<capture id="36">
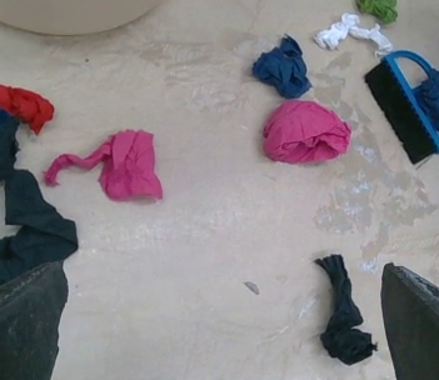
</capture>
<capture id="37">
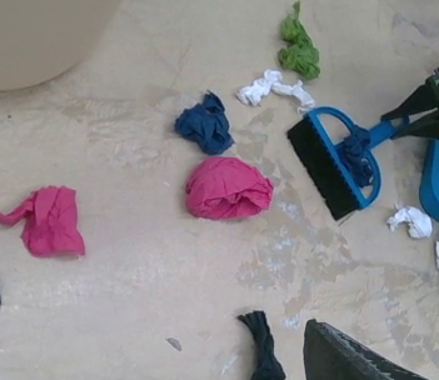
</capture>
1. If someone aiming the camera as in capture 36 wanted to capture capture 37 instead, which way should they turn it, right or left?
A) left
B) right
B) right
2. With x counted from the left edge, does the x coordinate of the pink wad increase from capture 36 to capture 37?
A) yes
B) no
B) no
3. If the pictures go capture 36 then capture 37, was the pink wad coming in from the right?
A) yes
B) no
A) yes
